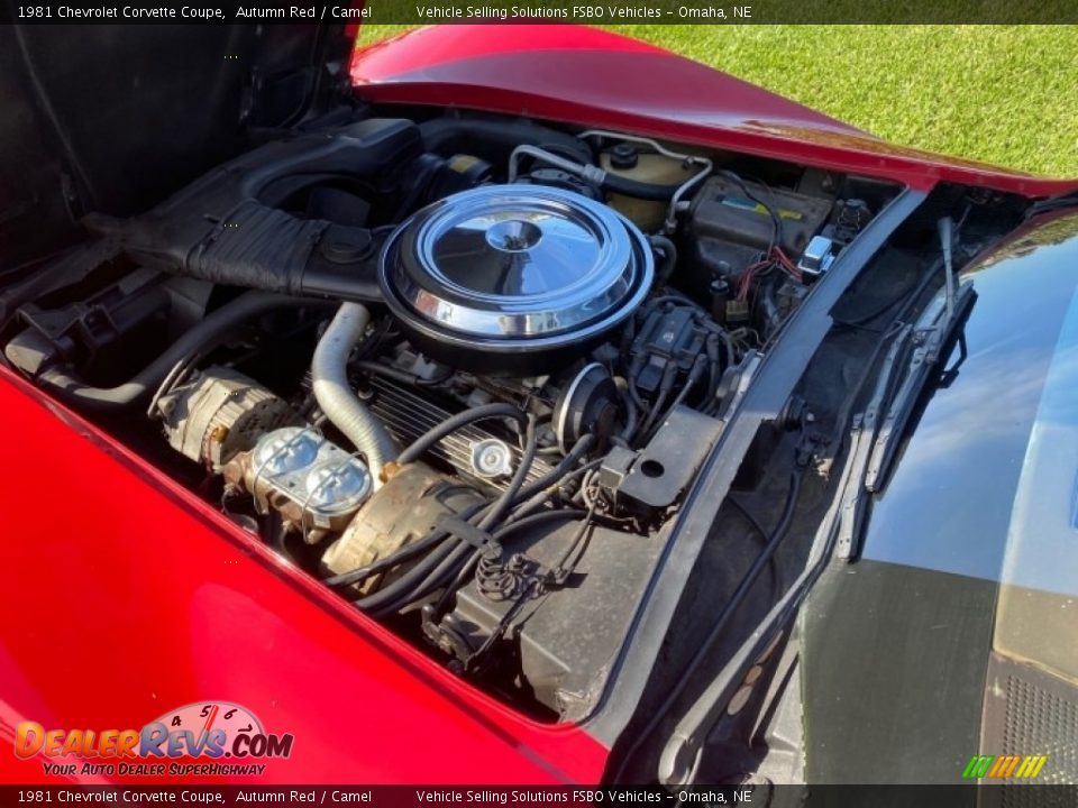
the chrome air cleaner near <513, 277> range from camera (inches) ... 77.9
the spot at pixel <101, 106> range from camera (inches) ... 83.6
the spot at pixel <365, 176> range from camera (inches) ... 94.4
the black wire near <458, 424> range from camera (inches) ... 74.0
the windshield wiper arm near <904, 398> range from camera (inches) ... 72.2
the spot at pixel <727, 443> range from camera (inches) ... 70.0
